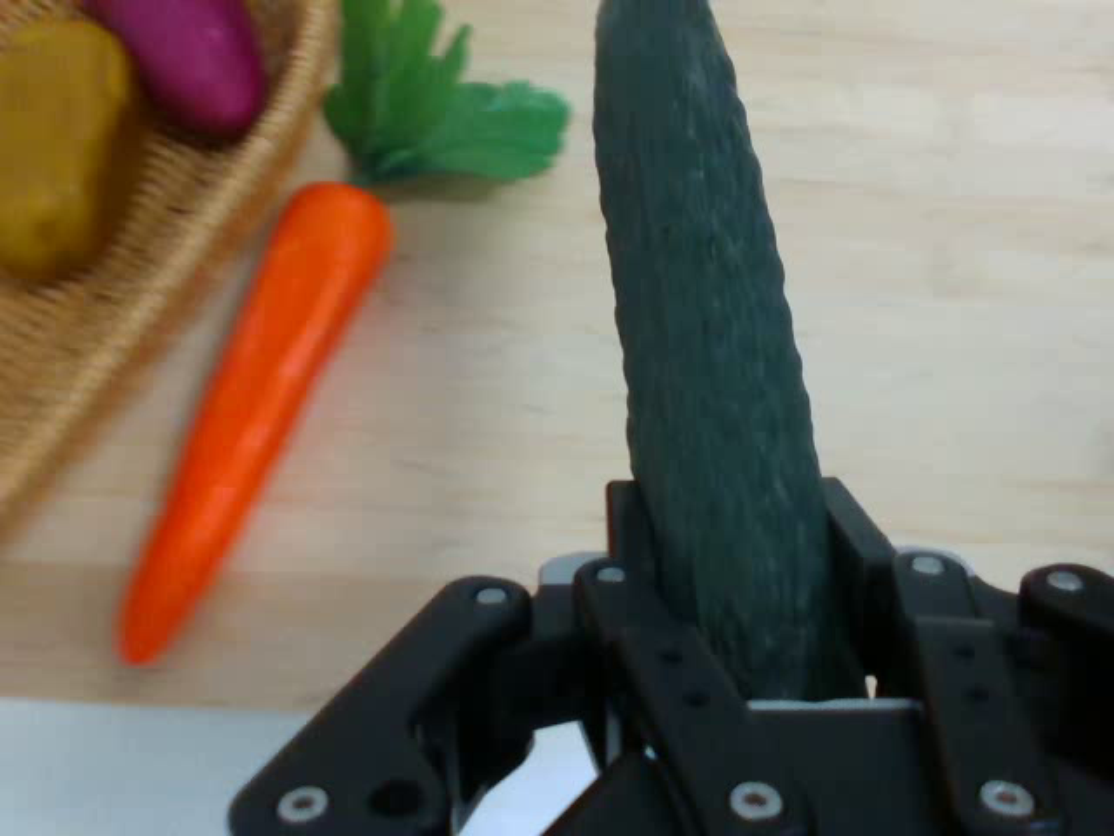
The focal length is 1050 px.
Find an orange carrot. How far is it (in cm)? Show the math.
Pixel: (253, 420)
Endpoints: (124, 657), (358, 188)
Span in the image = sqrt((358 - 124)^2 + (657 - 188)^2) = 524 px
Physical span ≈ 17.6 cm
Depth = focal length * physical span / span in the image = 1050 * 17.6 / 524 = 35.3 cm
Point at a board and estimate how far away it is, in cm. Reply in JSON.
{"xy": [975, 260], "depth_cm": 42.5}
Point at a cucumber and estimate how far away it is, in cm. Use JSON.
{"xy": [705, 349], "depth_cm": 17.3}
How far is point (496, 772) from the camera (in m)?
0.144
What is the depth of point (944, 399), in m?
0.404
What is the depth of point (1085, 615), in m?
0.137
